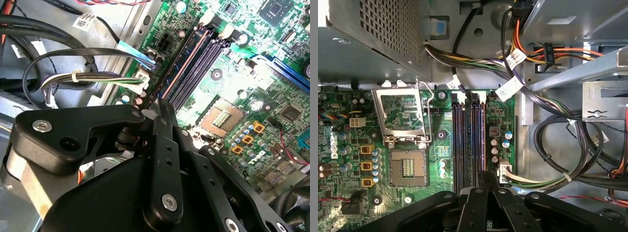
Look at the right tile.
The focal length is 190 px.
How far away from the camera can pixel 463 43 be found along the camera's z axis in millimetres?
214

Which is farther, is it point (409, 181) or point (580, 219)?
point (409, 181)

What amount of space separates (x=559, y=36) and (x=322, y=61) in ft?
0.61

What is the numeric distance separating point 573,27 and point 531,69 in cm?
5.9

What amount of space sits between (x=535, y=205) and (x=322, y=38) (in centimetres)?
12.5

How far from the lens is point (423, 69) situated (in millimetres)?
183

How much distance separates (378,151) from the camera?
0.21m

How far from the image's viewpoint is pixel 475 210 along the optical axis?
90 millimetres

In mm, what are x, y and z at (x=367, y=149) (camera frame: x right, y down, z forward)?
(-115, 34, 206)

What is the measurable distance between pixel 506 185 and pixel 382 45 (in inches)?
6.39

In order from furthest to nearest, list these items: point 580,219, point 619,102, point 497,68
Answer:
1. point 497,68
2. point 619,102
3. point 580,219

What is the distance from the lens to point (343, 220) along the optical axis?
0.22 meters

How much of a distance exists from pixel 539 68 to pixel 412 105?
0.472 ft

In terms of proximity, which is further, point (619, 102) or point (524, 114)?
point (524, 114)

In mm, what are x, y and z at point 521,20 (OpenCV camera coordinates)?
(40, -81, 158)

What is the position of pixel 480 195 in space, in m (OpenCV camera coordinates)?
(0.004, 0.044, 0.109)

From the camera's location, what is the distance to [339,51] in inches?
3.74

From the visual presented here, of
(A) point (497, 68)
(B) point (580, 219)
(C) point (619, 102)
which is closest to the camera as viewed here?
(B) point (580, 219)

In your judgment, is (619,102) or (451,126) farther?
(451,126)

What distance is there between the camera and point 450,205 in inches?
3.96

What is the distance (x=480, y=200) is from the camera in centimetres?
10.3

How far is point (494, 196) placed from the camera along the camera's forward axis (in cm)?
11.2

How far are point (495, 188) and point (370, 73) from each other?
131mm
